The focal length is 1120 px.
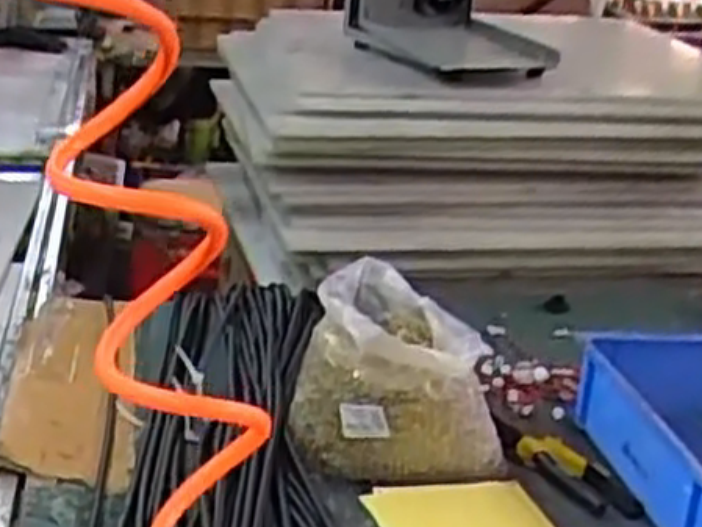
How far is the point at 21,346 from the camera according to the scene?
1120 mm

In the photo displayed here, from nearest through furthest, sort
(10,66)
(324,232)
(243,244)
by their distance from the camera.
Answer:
1. (324,232)
2. (243,244)
3. (10,66)

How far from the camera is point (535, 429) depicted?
108.8 centimetres

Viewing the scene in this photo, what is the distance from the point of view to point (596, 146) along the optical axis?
1.406 metres

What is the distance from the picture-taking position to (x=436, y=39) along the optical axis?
164.1cm

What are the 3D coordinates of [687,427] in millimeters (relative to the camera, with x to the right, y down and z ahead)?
(324, 162, 1154)

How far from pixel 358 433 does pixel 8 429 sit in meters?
0.296

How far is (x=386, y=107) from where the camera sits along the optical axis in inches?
53.00

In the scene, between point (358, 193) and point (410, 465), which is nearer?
point (410, 465)

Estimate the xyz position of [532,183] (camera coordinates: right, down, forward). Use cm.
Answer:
(21.2, -9.4, 139.1)

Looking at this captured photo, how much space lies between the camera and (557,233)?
1.411m

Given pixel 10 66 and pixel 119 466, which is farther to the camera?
pixel 10 66

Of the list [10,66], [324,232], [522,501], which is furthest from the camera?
[10,66]

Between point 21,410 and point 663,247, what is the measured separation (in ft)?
2.749

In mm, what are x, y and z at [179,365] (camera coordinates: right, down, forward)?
(-163, 97, 1056)

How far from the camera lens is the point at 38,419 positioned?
0.971 metres

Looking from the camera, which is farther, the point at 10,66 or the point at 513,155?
the point at 10,66

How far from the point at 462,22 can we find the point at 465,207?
1.424 feet

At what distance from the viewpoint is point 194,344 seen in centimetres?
113.1

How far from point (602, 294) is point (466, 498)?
0.552 m

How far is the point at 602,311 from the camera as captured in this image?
1.416m

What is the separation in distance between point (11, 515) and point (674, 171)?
3.062ft
